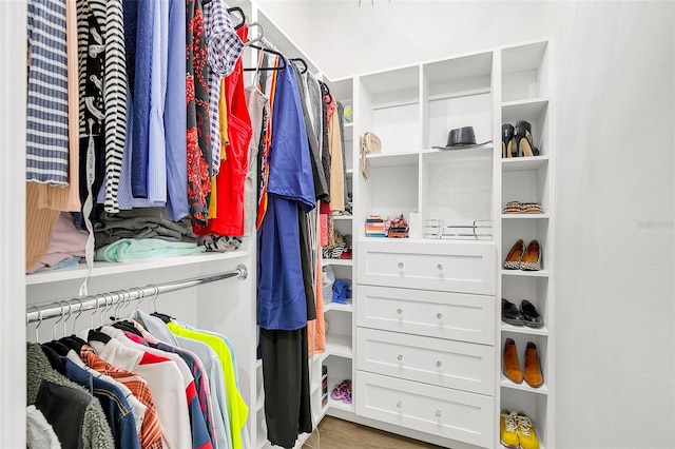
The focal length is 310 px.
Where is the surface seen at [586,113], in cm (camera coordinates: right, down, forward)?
(87, -39, 108)

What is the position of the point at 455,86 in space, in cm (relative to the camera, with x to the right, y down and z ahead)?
(78, -91, 206)

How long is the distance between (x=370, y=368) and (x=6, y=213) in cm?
182

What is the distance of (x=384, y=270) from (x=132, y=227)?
52.0 inches

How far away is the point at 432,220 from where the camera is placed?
78.7 inches

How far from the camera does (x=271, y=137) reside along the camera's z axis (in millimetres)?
1192

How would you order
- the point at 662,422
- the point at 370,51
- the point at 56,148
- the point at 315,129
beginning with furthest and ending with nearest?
1. the point at 370,51
2. the point at 315,129
3. the point at 662,422
4. the point at 56,148

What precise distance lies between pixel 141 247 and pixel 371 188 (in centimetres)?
163

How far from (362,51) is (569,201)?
1.78 metres

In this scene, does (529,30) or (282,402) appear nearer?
(282,402)

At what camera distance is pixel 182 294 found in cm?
127

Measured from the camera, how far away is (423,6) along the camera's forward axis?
7.10 ft

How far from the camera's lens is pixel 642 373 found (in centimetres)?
69

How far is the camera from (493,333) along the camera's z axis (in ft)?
5.32

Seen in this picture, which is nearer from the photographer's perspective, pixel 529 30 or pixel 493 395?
pixel 493 395

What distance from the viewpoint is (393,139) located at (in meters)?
2.25

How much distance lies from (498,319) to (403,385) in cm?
64

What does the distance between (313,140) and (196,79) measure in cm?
56

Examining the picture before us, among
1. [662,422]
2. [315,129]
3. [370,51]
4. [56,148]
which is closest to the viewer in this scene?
[56,148]

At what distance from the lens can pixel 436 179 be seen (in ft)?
6.87

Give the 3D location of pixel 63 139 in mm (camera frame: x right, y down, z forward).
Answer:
(-453, -141, 517)

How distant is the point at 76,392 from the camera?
54 cm
